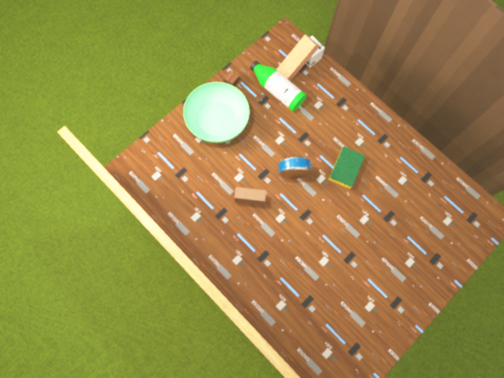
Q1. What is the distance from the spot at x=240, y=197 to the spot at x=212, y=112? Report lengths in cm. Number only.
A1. 27.5

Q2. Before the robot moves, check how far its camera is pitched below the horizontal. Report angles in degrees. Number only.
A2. 73

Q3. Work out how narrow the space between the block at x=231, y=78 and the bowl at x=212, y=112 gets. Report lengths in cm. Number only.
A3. 1.6

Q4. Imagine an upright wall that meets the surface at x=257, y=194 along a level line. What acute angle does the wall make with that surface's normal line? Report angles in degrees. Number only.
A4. 0

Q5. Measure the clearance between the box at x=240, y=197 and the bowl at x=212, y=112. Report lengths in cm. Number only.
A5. 13.0

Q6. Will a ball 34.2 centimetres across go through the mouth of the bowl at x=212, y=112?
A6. nope

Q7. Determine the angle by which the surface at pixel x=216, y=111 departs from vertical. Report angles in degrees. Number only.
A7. 90

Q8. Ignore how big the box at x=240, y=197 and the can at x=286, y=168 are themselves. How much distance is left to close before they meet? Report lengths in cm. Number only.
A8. 5.7

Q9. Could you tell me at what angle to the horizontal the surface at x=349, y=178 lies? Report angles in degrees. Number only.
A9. 0

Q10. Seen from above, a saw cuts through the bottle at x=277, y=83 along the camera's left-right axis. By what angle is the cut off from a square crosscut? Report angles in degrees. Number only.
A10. 52

